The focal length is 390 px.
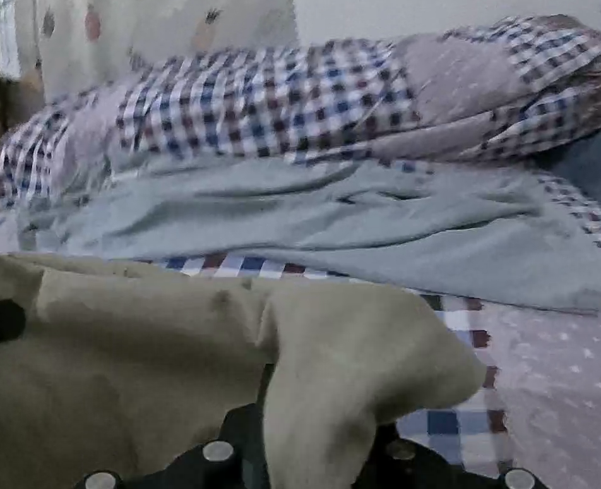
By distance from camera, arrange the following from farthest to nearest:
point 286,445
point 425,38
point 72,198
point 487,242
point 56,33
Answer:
point 56,33
point 425,38
point 72,198
point 487,242
point 286,445

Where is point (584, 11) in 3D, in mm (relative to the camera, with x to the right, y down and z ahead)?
(939, -812, 863)

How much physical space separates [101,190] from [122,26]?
2.803 feet

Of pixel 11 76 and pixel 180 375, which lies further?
pixel 11 76

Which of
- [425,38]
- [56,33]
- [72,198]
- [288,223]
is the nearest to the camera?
[288,223]

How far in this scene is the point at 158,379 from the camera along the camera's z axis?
13.9 centimetres

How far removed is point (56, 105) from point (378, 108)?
93.2 cm

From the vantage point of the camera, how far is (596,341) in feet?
0.995

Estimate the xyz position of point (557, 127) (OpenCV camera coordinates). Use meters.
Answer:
(0.541, -0.260, 0.670)

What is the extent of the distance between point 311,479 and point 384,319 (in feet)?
0.147

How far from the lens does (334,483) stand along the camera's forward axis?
0.227ft

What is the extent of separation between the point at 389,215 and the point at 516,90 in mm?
438

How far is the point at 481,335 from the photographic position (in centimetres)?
33.4

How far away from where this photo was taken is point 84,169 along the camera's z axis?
0.785 metres

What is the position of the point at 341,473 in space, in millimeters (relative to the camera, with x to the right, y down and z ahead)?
(9, 48, 71)

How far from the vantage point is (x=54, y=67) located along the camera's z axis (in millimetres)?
1233

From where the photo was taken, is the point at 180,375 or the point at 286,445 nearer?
the point at 286,445

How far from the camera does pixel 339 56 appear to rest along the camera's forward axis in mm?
775

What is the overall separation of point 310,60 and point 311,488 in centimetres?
83.1

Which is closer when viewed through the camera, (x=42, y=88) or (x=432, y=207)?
(x=432, y=207)

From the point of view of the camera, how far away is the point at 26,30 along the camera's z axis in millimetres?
1155

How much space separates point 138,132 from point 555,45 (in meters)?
0.934

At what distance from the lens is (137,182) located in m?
0.705
